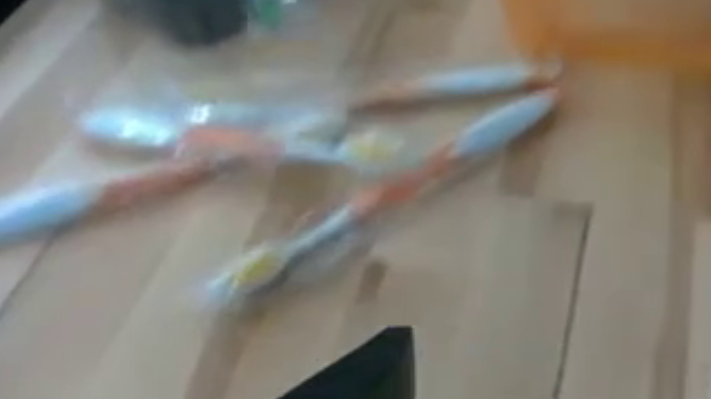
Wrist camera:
Query: For this image, determine the depth of the point at (404, 288). Answer in inches. Round it. Format: JSON
Result: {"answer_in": 11}
Query: For this image, determine the depth of the point at (117, 148). Answer in inches. Round it. Format: JSON
Result: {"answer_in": 15}
Query: For this image, determine the depth of the point at (442, 380). Answer in inches. Round it. Format: JSON
Result: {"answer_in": 10}
Query: For this image, determine the depth of the point at (74, 384). Answer in inches. Round it. Format: JSON
Result: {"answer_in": 12}
Query: For this image, determine the depth of the point at (631, 201). Answer in inches. Round it. Format: JSON
Result: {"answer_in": 12}
Query: For this image, determine the depth of the point at (1, 159). Answer in inches. Round it. Format: JSON
Result: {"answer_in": 15}
Query: is the point at (540, 132) closer than 23 in to the camera
Format: JSON
Result: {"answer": true}
Query: Work out how far the point at (74, 384) is from the point at (540, 132). Answer in inches. Round it. Format: JSON
Result: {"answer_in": 9}
